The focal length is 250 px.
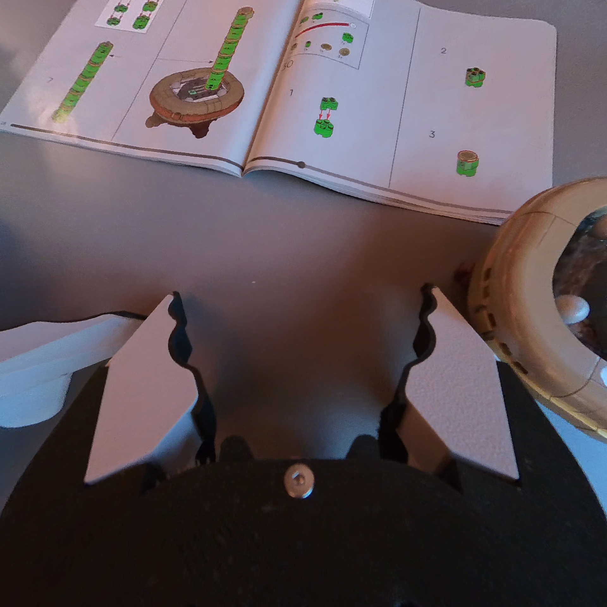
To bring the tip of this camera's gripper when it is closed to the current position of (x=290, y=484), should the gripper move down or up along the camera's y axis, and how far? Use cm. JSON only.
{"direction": "down", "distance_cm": 4.9}

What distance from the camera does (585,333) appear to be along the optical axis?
91mm

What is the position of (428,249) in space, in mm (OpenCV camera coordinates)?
(74, -32, 151)

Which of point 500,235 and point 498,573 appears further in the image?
point 500,235

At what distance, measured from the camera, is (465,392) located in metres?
0.07

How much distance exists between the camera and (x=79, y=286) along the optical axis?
155 mm

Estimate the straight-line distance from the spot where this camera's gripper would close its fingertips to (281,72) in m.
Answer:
0.15

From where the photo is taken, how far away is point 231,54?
7.54 inches

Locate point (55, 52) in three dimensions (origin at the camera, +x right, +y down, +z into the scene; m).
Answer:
(-0.200, -0.203, 0.206)

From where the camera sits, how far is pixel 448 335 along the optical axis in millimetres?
92

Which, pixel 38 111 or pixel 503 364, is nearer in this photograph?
pixel 503 364

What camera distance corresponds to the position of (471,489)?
0.05 m

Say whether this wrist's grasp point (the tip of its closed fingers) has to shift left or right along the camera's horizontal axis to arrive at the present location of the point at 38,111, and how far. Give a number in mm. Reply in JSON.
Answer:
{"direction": "left", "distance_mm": 197}

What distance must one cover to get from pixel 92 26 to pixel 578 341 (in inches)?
15.01

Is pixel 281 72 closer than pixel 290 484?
No

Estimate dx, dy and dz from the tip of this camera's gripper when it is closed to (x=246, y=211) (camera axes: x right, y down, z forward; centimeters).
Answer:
(-3.5, -4.6, 1.0)

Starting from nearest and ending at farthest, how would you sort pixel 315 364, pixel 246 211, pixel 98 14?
1. pixel 315 364
2. pixel 246 211
3. pixel 98 14

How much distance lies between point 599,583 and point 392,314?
0.356ft

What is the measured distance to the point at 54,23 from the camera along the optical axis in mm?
215

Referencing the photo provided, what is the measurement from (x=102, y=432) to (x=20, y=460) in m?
0.13

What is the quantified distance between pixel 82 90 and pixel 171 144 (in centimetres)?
9.6

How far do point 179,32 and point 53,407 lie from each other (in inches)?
11.05

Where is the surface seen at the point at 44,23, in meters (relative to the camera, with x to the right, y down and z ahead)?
(-0.219, -0.236, 0.215)

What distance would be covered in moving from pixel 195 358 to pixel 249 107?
0.563ft

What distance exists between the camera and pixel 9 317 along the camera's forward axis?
0.497ft

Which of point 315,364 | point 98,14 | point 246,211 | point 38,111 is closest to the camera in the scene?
point 315,364

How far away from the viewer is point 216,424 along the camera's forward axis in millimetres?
131
